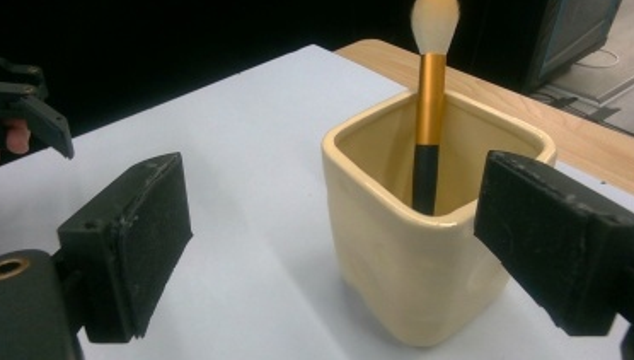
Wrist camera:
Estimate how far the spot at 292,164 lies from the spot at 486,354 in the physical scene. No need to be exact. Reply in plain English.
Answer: Around 22 cm, point to point.
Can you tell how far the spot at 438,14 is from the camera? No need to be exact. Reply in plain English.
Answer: The depth is 18 cm.
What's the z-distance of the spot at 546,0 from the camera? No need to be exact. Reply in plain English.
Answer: I'd say 124 cm.
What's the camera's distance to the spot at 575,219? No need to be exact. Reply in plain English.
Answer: It's 7 cm away.
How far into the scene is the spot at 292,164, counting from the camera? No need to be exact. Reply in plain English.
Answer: Roughly 35 cm from the viewpoint.
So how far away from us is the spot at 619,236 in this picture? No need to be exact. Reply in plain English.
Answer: The spot at 619,236 sits about 7 cm away.
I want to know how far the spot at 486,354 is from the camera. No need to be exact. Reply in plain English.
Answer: I'd estimate 20 cm.
